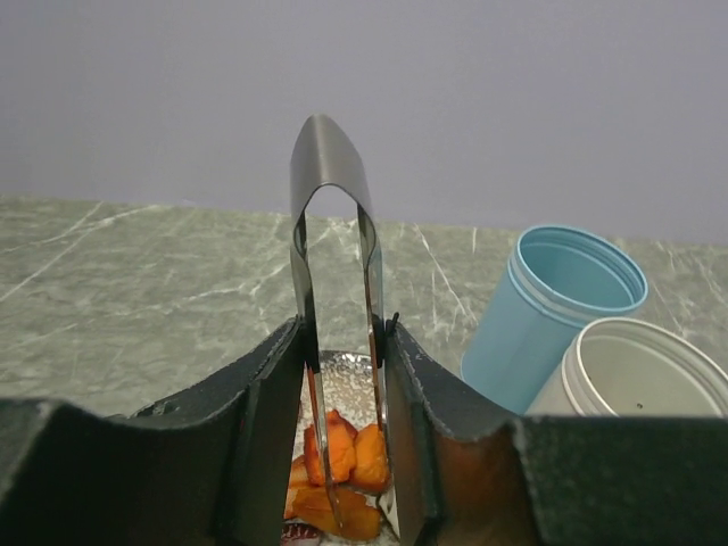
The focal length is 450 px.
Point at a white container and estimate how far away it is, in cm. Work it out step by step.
Location: (626, 366)
Endpoints: (559, 366), (718, 366)
Size in pixels = 718 - 559 = 159 px
Real size ≈ 10.8 cm
Distance = focal length · real size / size in pixels = 450 · 10.8 / 159 = 30.6 cm
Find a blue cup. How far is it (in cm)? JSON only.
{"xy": [567, 279], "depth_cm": 41.9}
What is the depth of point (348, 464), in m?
0.324
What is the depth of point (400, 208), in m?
0.630
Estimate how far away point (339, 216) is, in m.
0.623
